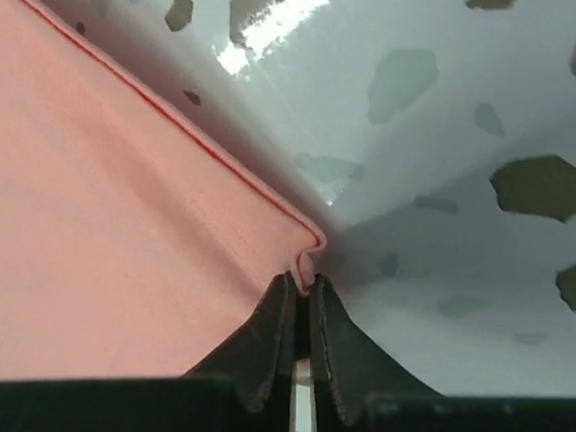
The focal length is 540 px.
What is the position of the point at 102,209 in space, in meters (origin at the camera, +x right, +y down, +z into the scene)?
(-0.062, -0.002, 0.181)

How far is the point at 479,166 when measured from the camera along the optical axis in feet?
0.383

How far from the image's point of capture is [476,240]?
0.415 feet

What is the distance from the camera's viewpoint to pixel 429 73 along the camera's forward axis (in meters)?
0.112

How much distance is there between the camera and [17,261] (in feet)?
0.742

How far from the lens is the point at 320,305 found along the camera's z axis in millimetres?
116

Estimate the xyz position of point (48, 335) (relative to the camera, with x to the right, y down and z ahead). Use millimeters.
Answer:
(-107, 53, 243)

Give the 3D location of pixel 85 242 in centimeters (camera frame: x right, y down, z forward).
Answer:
(-7.2, 0.9, 19.6)

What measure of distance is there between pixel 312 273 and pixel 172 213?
0.156 feet

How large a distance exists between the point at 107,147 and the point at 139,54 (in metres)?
0.033

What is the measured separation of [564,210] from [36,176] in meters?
0.166

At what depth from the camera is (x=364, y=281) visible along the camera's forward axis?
0.490 feet

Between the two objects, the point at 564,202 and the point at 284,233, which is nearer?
the point at 564,202

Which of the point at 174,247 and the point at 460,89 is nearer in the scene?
the point at 460,89

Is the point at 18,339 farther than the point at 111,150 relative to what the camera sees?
Yes

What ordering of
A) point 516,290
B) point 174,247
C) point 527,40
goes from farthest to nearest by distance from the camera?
point 174,247 → point 516,290 → point 527,40

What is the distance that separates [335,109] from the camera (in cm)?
12.6

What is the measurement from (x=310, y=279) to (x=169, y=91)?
6.3 cm

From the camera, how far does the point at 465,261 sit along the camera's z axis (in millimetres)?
131

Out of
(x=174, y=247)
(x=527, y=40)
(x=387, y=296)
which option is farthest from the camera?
(x=174, y=247)

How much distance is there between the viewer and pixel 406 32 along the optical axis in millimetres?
109

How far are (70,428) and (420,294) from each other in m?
0.121

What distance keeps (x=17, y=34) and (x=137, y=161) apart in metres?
0.050
